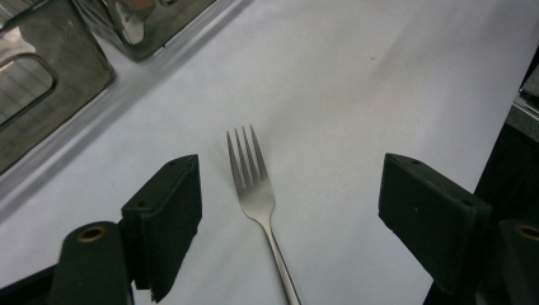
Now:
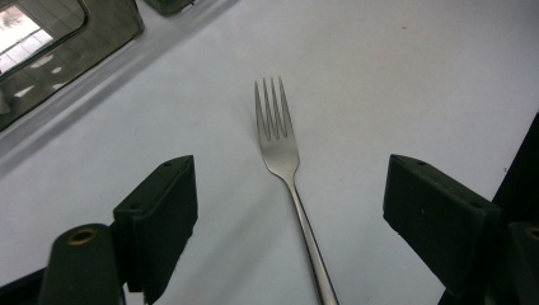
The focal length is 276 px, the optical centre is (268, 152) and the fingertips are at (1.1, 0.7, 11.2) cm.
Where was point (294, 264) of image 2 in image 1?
[272, 303]
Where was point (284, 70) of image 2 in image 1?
[257, 111]
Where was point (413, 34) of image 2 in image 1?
[382, 65]
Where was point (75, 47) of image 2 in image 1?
[48, 103]
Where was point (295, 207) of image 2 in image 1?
[271, 250]
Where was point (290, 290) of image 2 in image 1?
out of view
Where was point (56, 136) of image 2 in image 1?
[33, 195]
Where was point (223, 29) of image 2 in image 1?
[195, 71]
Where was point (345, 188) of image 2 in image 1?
[319, 227]
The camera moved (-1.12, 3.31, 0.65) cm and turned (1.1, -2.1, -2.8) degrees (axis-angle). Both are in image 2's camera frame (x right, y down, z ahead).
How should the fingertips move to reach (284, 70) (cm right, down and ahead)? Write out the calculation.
Same point in image 1: (257, 111)
Lens distortion: small
Corrected for the turn = (257, 111) rotated by (-1.1, 2.1, 2.8) degrees = (269, 116)
Shift in y = 116 - 70 = 46 px
Pixels from centre = 116 - 152 = -36 px
Depth = (focal length * move down - pixels from centre * move ahead) / shift = (276 * 3.31 - (-36) * 0.65) / 46 = (913.56 - (-23.4)) / 46 = 936.96 / 46 = 20.4 cm
Right of the camera = (x - centre x) * depth / focal length = (284 - 268) * 20.4 / 276 = 1.2 cm
Down from the camera = (y - centre y) * depth / focal length = (70 - 152) * 20.4 / 276 = -6.1 cm
From the fingertips = (right, down, depth) - fingertips = (1.2, -6.1, 20.4) - (1.1, 0.7, 11.2) = (0.1, -6.8, 9.2) cm
Between the fingers? no
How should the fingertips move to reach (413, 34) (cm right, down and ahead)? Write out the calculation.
Same point in image 1: (382, 65)
Lens distortion: small
Corrected for the turn = (382, 65) rotated by (-1.1, 2.1, 2.8) degrees = (397, 75)
Shift in y = 75 - 34 = 41 px
Pixels from centre = 75 - 152 = -77 px
Depth = (focal length * move down - pixels from centre * move ahead) / shift = (276 * 3.31 - (-77) * 0.65) / 41 = (913.56 - (-50.05)) / 41 = 963.61 / 41 = 23.5 cm
Right of the camera ~ 12.5 cm
Down from the camera ~ -10.1 cm
From the fingertips = (right, down, depth) - fingertips = (12.5, -10.1, 23.5) - (1.1, 0.7, 11.2) = (11.4, -10.8, 12.3) cm
Between the fingers? no
